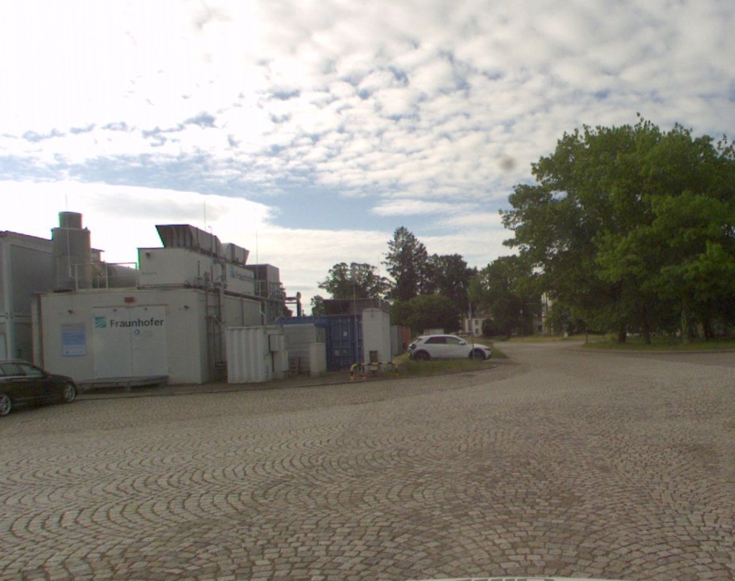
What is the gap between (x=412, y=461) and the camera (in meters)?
7.78

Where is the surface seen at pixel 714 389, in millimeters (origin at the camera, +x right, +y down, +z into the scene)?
(8431, 2334, 13755)

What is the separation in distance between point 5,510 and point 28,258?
73.5 feet

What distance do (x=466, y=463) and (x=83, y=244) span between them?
72.7 feet

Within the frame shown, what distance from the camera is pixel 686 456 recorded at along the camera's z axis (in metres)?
7.12

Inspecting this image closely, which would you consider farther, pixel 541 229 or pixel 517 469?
pixel 541 229

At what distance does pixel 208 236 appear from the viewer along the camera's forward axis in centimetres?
2822

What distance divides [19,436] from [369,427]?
7810 millimetres

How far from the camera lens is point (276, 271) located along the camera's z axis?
36002mm

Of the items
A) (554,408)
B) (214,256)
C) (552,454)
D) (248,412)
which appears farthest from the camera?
(214,256)

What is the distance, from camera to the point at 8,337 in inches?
998

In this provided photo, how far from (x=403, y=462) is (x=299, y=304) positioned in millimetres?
28776

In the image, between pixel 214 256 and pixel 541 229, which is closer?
pixel 214 256

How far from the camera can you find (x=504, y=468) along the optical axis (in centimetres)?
690

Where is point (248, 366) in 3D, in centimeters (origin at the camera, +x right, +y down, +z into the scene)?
(-409, 281, 2424)

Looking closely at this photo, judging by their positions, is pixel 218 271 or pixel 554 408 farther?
pixel 218 271

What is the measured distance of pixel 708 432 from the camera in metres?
8.80

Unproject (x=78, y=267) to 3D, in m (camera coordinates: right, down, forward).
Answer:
(-10.18, -0.69, 25.87)

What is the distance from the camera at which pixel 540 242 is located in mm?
43548

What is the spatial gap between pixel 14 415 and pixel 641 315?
39980mm

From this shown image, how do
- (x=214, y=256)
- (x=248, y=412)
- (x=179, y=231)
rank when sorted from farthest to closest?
(x=214, y=256), (x=179, y=231), (x=248, y=412)

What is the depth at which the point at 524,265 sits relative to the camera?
5174 cm

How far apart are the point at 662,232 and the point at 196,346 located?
26.6m
